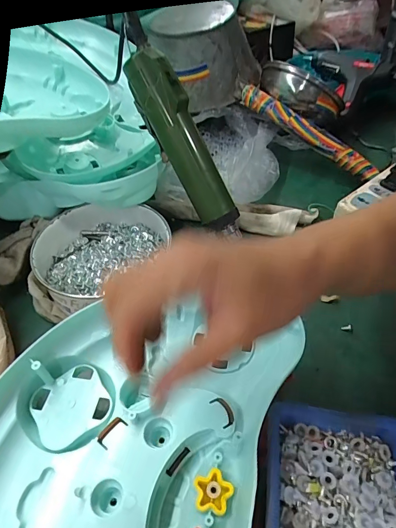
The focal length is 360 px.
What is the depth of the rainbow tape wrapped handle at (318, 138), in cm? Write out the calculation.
Edge pixels: (242, 90), (376, 175)
True size across the line of sight ~ 22.0 cm
Size in the image = sqrt((376 - 242)**2 + (175 - 90)**2) = 159 px
Distance from the camera = focal length * true size / size in the image = 360 * 22.0 / 159 = 49.8 cm
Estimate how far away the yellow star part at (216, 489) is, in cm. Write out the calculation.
Edge pixels: (216, 467), (216, 516)
True size across the line of sight ~ 3.3 cm
Size in the image = 516 - 467 = 49 px
Distance from the camera = focal length * true size / size in the image = 360 * 3.3 / 49 = 24.2 cm
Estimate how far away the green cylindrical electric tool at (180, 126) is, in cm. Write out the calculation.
Edge pixels: (124, 18), (239, 235)
True size across the line of sight ~ 24.5 cm
Size in the image = sqrt((239 - 124)**2 + (235 - 18)**2) = 246 px
Distance from the camera = focal length * true size / size in the image = 360 * 24.5 / 246 = 35.9 cm
